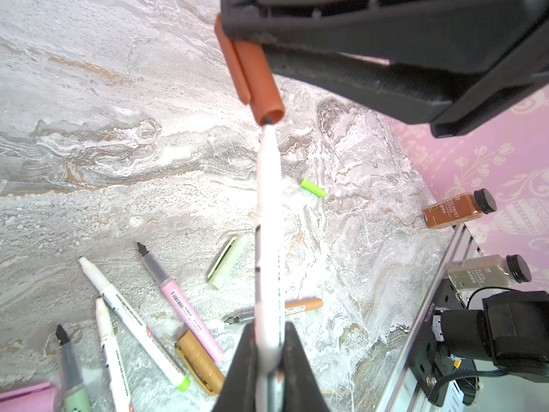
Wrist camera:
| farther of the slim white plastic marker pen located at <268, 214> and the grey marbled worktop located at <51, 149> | The grey marbled worktop. |
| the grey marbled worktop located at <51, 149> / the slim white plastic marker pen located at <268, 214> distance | 233 millimeters. |
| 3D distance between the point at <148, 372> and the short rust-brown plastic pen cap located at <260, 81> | 219 millimeters. |
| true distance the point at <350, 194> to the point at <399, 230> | 126 millimeters. |
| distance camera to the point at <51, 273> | 175 millimeters. |
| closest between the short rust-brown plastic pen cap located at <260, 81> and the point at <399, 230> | The short rust-brown plastic pen cap located at <260, 81>. |
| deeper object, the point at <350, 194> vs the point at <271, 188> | The point at <350, 194>. |
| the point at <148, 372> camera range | 186 millimeters. |
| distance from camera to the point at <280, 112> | 77 millimeters. |
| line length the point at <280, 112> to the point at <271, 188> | 24 millimeters. |
